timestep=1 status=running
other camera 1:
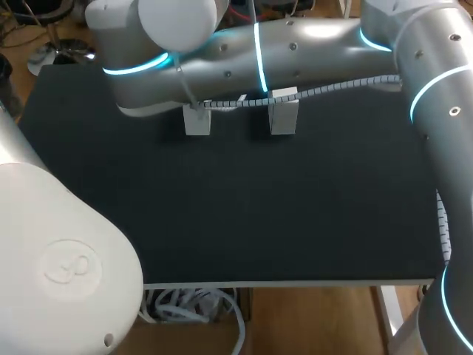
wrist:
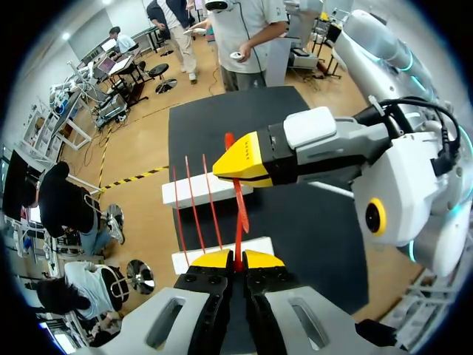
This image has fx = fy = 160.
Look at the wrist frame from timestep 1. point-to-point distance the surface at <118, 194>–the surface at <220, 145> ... 154cm
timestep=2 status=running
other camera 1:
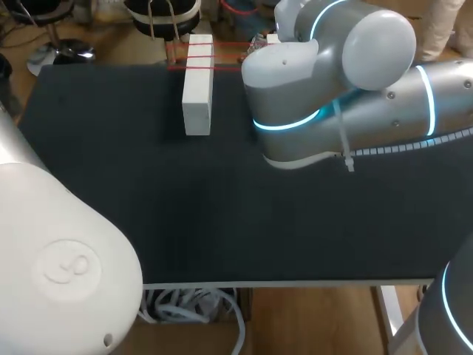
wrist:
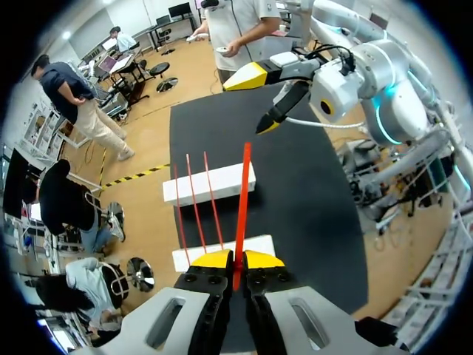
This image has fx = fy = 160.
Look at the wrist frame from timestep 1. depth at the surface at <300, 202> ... 52cm
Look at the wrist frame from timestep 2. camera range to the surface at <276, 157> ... 58cm
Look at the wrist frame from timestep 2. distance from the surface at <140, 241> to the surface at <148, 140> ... 112cm
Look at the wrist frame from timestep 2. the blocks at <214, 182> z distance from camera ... 44cm
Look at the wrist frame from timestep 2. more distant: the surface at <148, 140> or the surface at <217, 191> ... the surface at <148, 140>
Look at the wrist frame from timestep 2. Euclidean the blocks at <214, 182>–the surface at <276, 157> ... 27cm
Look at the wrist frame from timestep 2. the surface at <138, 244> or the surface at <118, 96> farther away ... the surface at <118, 96>
